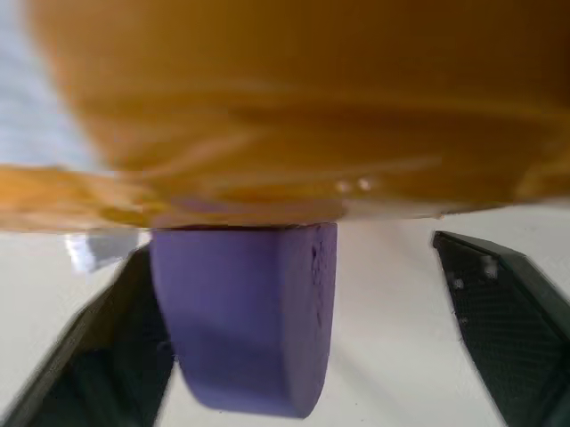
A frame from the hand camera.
In camera coordinates, the point at (144, 313) has a depth of 6.8 centimetres.
The distance between the lens and the point at (194, 317) is 6.2 centimetres.
Along the camera's viewing axis, the point at (43, 75) is 4.1 centimetres out.
The scene depth at the point at (503, 320) is 7.1 centimetres.
The depth of the point at (558, 113) is 3.9 centimetres.
The point at (191, 270) lies at roughly 6.1 centimetres from the camera.
The depth of the point at (248, 308) is 6.0 centimetres.
